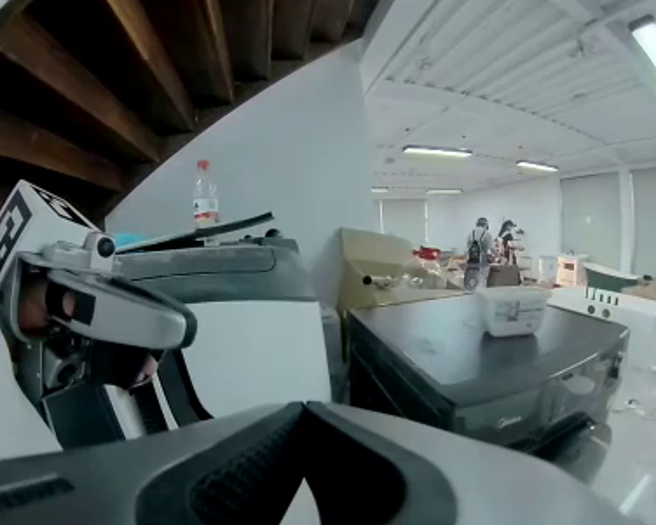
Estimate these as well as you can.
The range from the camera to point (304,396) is 1.3ft.
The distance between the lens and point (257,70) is 4.3ft.
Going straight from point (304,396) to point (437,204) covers 17.9ft.
